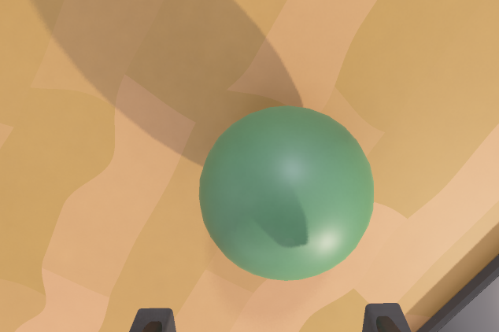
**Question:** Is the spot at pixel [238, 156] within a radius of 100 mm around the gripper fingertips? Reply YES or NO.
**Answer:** YES

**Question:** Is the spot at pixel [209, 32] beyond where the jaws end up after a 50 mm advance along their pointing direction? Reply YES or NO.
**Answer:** YES

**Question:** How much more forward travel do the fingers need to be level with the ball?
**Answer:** 18 mm

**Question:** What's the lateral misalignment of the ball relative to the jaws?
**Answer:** right: 5 mm

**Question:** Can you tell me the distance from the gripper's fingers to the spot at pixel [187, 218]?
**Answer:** 82 mm

